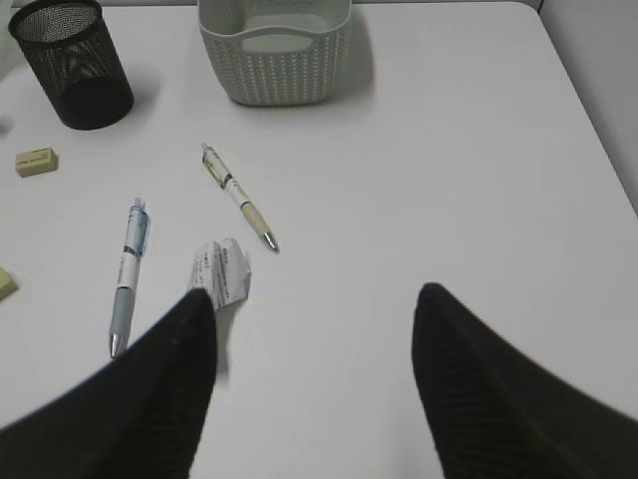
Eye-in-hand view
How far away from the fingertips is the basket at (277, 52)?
roughly 37.4 cm
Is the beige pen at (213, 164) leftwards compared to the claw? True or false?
true
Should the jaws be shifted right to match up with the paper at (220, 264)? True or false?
false
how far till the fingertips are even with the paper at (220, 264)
roughly 21.7 cm
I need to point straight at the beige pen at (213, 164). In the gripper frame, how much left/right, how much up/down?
left: 8.9 cm / down: 6.7 cm
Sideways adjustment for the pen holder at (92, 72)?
left: 20.0 cm
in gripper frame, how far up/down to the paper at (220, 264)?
down: 10.5 cm
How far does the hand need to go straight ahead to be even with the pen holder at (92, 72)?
roughly 38.0 cm
